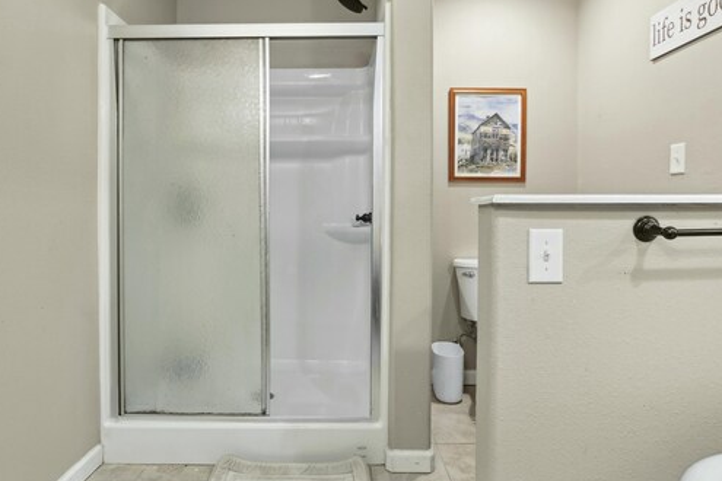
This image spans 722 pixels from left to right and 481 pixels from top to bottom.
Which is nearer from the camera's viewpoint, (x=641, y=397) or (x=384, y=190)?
(x=641, y=397)

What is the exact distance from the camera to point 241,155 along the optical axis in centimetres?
186

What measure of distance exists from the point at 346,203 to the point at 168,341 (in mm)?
1370

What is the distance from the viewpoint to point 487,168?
2.74 meters

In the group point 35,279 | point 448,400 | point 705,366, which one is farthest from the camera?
point 448,400

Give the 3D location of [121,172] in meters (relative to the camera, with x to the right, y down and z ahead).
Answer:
(-0.99, -0.28, 1.83)

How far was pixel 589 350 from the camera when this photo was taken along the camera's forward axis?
3.69 feet

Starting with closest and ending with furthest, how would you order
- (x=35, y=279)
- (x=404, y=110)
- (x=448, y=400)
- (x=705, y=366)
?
1. (x=705, y=366)
2. (x=35, y=279)
3. (x=404, y=110)
4. (x=448, y=400)

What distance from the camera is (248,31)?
179cm

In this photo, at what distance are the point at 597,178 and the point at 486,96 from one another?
0.78m

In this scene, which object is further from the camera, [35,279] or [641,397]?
[35,279]

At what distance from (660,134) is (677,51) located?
36 centimetres

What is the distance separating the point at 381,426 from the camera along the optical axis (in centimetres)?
190

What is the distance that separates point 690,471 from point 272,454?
1.45m

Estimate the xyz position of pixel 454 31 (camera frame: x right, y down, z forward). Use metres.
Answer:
(0.55, -1.25, 2.68)

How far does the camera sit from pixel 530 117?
275cm

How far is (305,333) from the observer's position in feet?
9.57

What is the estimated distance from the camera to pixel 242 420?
1915 mm

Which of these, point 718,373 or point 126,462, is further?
point 126,462

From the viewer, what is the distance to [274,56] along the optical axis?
81.2 inches

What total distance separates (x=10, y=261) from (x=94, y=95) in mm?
757

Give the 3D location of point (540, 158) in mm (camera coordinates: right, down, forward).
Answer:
(1074, -501, 2774)

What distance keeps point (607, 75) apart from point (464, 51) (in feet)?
2.56
